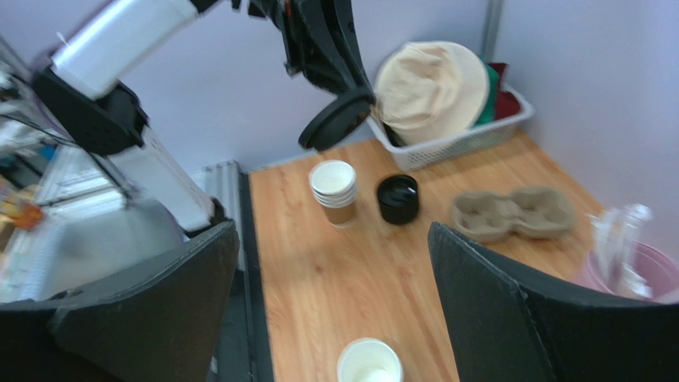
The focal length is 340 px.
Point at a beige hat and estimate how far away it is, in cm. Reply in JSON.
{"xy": [430, 84], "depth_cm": 72.8}
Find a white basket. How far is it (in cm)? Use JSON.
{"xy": [470, 139], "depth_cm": 78.1}
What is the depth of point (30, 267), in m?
0.81
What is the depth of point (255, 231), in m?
0.79
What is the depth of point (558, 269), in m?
0.61
